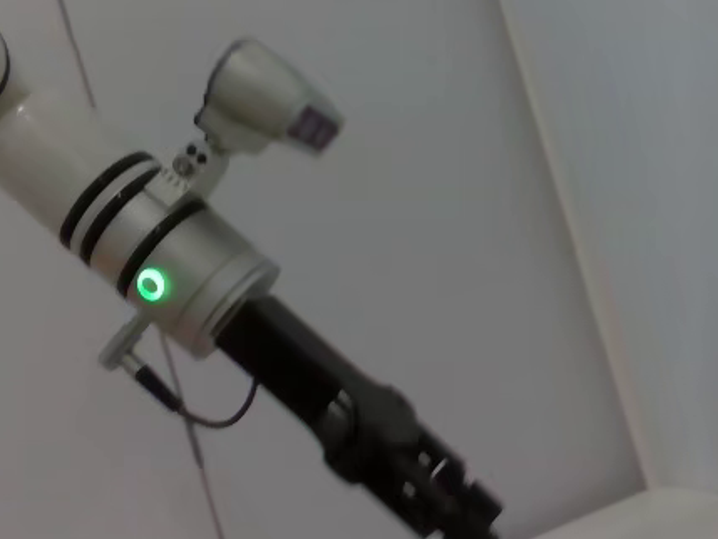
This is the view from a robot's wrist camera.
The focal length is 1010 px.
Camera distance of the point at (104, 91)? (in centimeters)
Approx. 81.3 cm

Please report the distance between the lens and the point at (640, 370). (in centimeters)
Approx. 86.5 cm

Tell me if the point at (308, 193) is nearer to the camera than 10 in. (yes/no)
No

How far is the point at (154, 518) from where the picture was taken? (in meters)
Approx. 0.821 m

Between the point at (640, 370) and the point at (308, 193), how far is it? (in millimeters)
Approx. 321 mm

